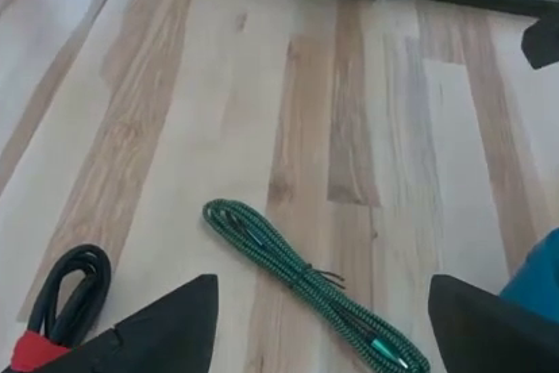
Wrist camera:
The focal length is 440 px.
[request] do i go right to grab the red strap near (37, 352)?
[reply] No.
[request] how far do I still have to push forward to be even with the red strap near (37, 352)
Use a full sentence.
[reply] Along the tool axis, the red strap near (37, 352) sits beyond the tool tip by 8.5 centimetres.
